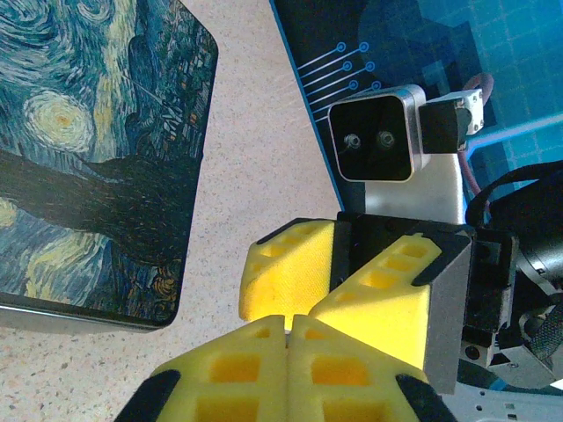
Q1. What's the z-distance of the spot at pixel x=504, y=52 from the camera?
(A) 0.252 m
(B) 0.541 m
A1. B

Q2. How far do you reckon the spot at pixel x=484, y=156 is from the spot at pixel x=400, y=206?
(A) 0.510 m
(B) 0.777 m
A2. A

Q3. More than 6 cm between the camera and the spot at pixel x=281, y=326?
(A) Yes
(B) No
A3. A

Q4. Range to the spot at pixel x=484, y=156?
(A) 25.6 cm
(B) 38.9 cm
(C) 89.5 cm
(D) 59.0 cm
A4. D

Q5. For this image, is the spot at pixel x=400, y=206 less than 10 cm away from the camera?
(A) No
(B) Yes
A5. A

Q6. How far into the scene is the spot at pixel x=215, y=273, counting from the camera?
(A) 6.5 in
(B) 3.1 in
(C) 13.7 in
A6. C

